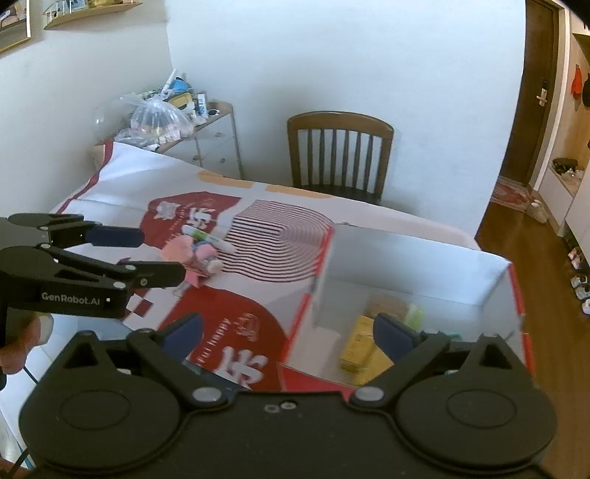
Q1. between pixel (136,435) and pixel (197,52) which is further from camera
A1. pixel (197,52)

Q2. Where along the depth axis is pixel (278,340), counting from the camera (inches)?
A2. 14.4

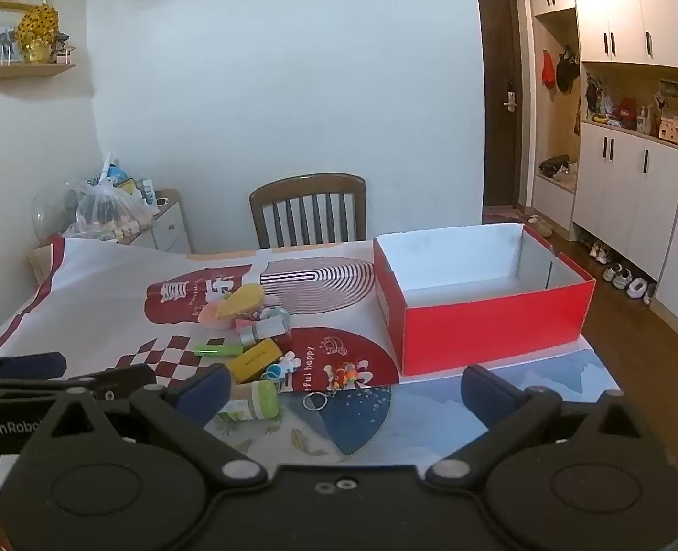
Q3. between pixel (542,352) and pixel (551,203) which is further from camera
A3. pixel (551,203)

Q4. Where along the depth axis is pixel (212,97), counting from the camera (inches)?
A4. 47.3

